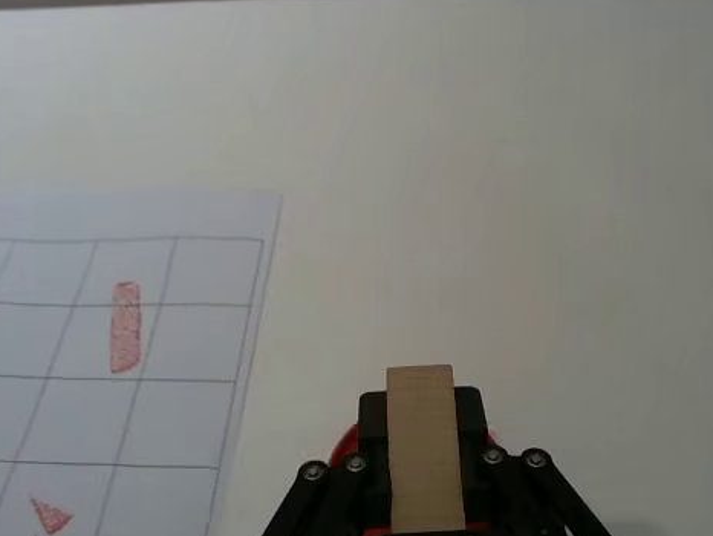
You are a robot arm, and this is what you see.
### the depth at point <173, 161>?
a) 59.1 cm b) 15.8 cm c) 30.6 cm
c) 30.6 cm

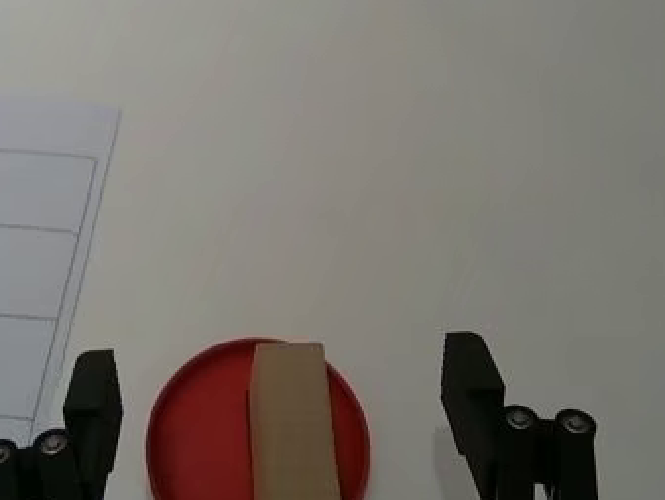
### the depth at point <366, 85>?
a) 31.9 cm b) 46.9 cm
a) 31.9 cm

